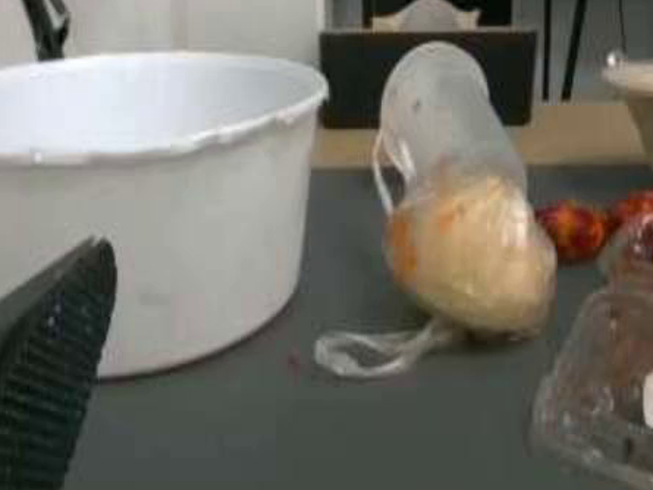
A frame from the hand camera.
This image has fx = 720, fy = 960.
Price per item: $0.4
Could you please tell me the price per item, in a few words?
$0.4 per item
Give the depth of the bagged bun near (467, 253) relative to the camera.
Roughly 0.336 meters from the viewpoint.
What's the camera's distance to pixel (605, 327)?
Close to 0.320 meters.
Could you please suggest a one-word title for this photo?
Tabletop
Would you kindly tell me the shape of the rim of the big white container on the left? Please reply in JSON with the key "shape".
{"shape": "round"}
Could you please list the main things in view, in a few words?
White tub, bagged pale item, red-orange items, clear plastic container
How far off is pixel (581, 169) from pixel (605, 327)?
~0.309 meters
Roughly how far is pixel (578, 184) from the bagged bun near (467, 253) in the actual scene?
About 0.276 meters apart.
